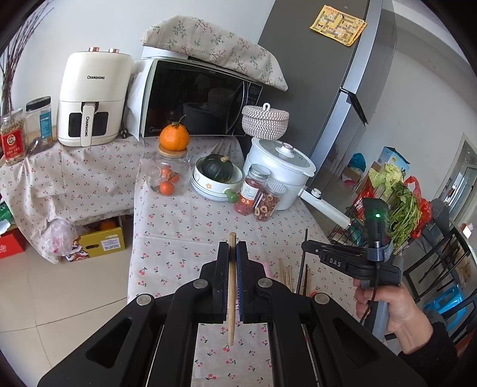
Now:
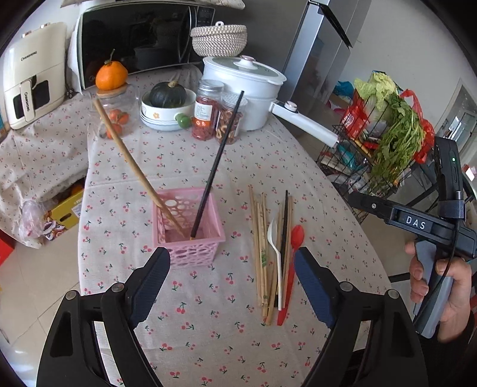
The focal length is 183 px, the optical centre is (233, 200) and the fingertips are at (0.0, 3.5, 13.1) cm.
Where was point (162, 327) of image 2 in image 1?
[210, 361]
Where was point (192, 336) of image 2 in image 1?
[233, 369]
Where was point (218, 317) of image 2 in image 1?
[254, 355]
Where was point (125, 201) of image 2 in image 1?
[181, 258]
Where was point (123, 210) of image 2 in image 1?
[179, 265]
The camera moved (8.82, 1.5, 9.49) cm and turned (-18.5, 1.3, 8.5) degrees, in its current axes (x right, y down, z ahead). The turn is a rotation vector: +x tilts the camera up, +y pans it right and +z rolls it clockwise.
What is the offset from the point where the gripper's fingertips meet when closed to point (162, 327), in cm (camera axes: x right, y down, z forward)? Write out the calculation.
In image 1: (210, 361)
Lens distortion: too large to triangulate
Estimated depth ≈ 19.4 cm
Right of the camera ≈ -9.8 cm
Down from the camera ≈ 17.5 cm
From the fingertips = (right, down, depth) - fingertips = (-9.8, 17.5, 19.4) - (0.0, 3.5, 13.1) = (-9.8, 14.0, 6.3) cm
Is that point where the fingertips would close? no
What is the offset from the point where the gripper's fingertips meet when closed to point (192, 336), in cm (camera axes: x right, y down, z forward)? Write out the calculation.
In image 1: (233, 369)
Lens distortion: too large to triangulate
Estimated depth ≈ 19.6 cm
Right of the camera ≈ -5.6 cm
Down from the camera ≈ 18.7 cm
From the fingertips = (right, down, depth) - fingertips = (-5.6, 18.7, 19.6) - (0.0, 3.5, 13.1) = (-5.6, 15.2, 6.5) cm
Is that point where the fingertips would close? no
